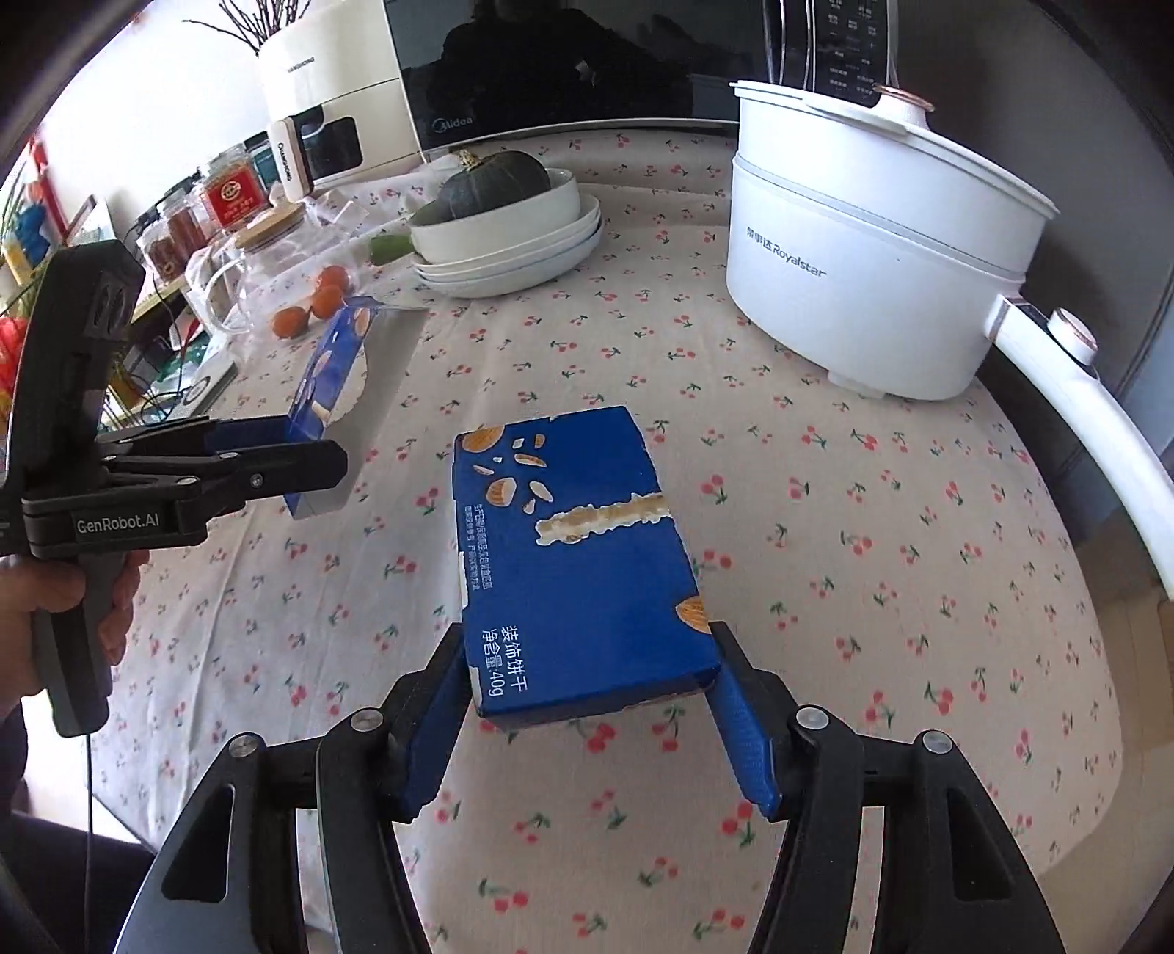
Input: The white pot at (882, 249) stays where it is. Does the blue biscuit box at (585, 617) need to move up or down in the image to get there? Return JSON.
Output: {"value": "up"}
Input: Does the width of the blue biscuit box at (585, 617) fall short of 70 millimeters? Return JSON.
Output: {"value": true}
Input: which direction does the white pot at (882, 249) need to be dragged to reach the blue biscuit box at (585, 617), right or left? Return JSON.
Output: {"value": "left"}
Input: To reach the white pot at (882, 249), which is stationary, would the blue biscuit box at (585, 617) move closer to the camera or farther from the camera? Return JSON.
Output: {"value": "farther"}
